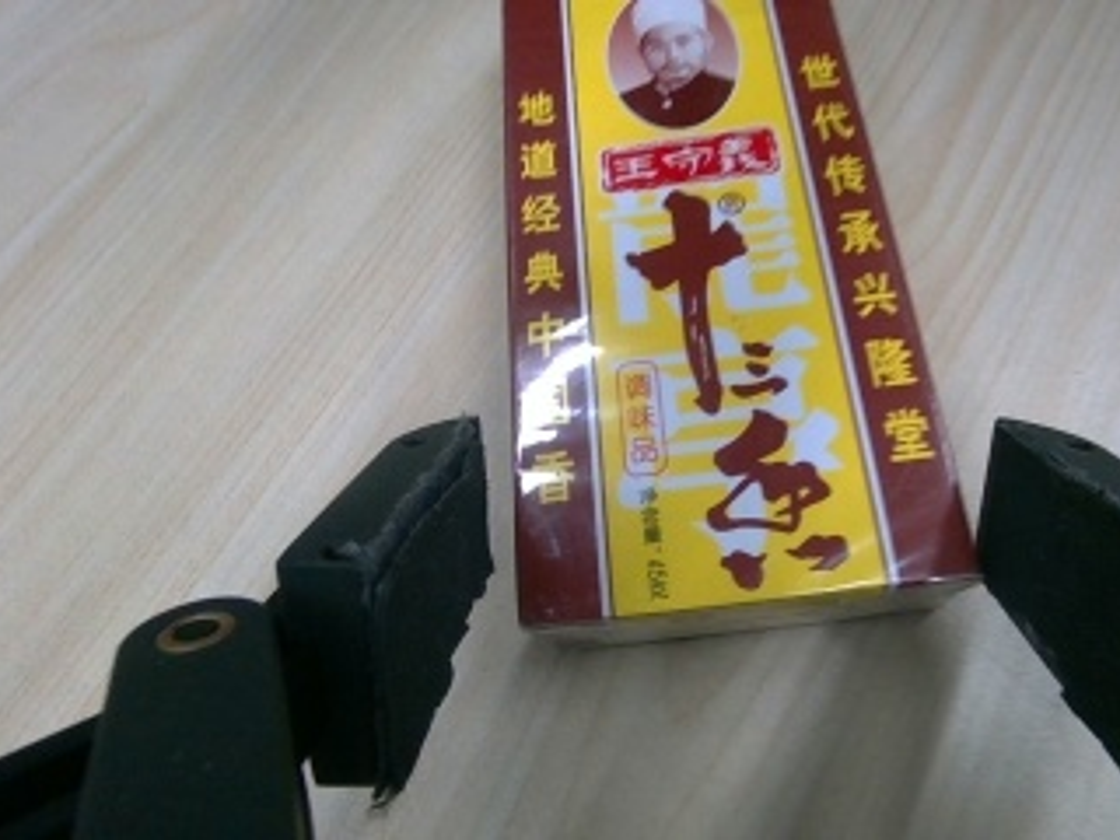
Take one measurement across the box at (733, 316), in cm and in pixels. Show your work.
Physical size: about 5.7 cm
Opposite edges: (512, 323), (911, 312)
Apparent size = sqrt((911 - 512)^2 + (323 - 312)^2) = 399 px
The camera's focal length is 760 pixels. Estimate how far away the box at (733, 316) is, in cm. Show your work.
Distance = focal length * physical size / apparent size = 760 * 5.7 / 399 = 10.9 cm
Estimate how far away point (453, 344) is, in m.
0.138
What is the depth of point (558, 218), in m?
0.117
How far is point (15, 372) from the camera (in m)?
0.143
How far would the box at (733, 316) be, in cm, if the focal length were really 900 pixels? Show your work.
Distance = focal length * physical size / apparent size = 900 * 5.7 / 399 = 12.9 cm
